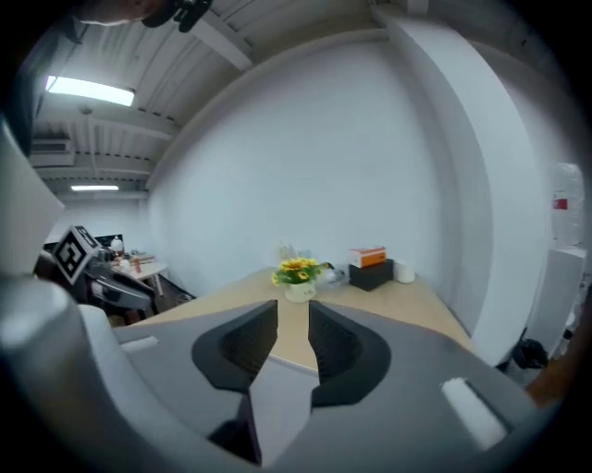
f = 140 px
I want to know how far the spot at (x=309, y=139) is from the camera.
852 millimeters
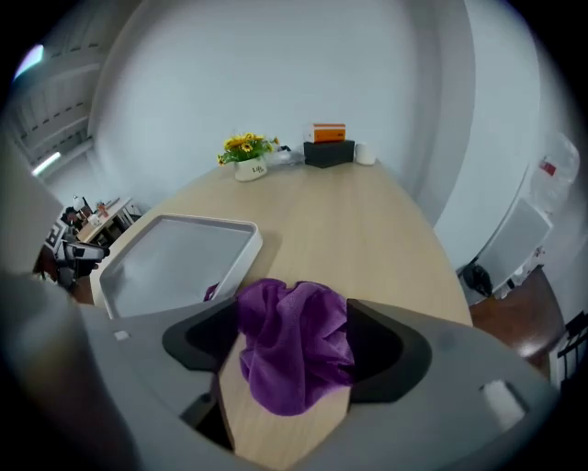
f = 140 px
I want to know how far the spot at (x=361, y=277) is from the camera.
167 millimeters
